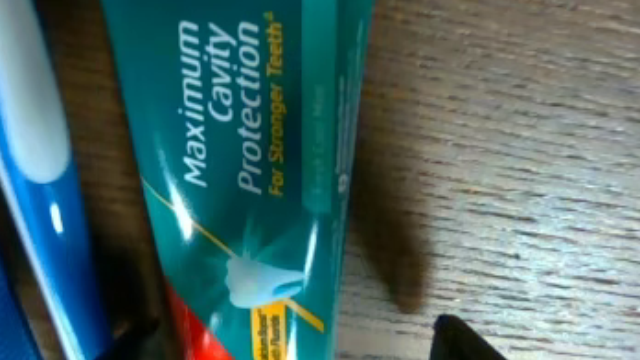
1. Please tell me the depth of the spot at pixel [274, 265] as seen from the camera.
approximately 7.6 centimeters
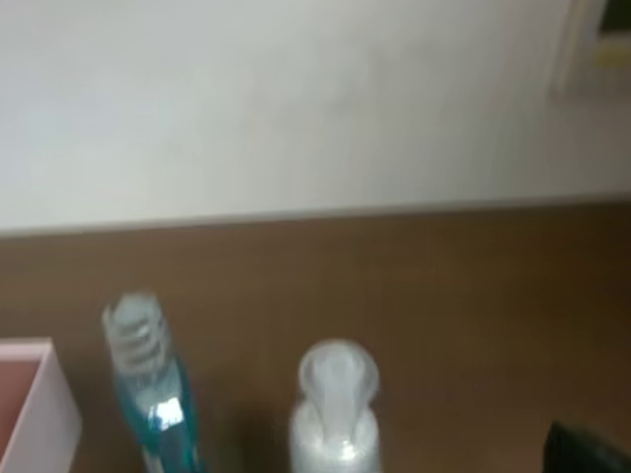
2. Please tell me the depth of the spot at pixel [327, 276] as seen from the camera.
approximately 57.1 centimeters
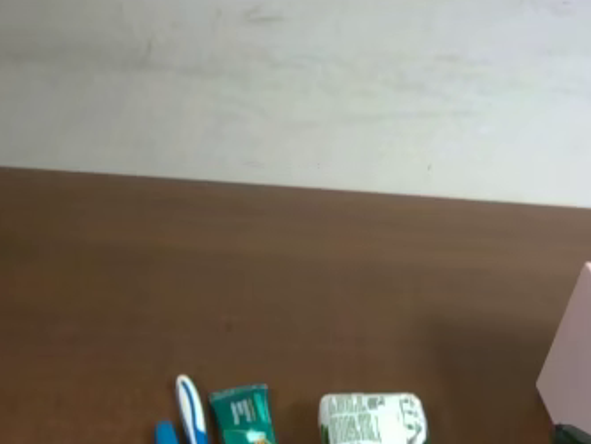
3. Please tell me the depth of the spot at pixel [189, 38] as seen from the camera.
approximately 57.3 centimeters
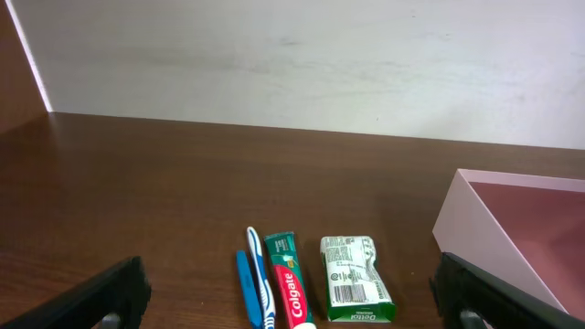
4. Please tell me the depth of the spot at pixel [418, 43] as seen from the camera.
approximately 53.7 centimeters
